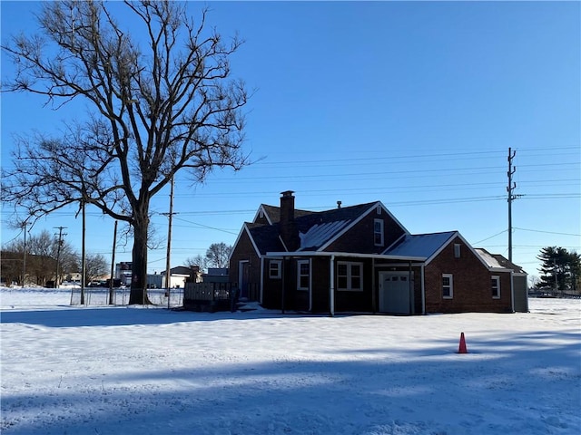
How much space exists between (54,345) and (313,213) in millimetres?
23179

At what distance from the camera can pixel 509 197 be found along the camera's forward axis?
1921 inches

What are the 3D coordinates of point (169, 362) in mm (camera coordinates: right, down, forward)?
(-2254, 2710, 9617)

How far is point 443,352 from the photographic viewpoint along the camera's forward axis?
12555 mm

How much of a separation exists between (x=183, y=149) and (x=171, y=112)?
96.1 inches

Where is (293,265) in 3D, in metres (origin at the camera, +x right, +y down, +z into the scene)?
(0.17, 2.57, 27.89)

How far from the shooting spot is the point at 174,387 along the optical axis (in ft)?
25.0

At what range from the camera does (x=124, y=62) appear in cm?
2980

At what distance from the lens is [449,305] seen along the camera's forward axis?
29000mm

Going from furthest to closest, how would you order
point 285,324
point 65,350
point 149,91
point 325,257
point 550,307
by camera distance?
point 550,307
point 149,91
point 325,257
point 285,324
point 65,350

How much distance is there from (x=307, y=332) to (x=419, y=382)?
27.1ft

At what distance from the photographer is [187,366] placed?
927cm

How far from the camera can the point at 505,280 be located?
32.7m

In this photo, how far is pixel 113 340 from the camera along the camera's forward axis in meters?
13.5

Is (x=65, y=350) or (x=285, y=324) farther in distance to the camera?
(x=285, y=324)

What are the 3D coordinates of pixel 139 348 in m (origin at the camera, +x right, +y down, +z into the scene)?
(-3.43, 2.98, 11.73)

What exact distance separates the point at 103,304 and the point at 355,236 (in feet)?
61.7

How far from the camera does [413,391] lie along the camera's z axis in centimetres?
798

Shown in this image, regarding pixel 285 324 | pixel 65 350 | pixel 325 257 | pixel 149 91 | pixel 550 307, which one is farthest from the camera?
pixel 550 307

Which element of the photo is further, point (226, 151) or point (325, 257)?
point (226, 151)

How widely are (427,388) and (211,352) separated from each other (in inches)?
195

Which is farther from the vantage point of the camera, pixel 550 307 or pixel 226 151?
pixel 550 307

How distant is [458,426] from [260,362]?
461cm
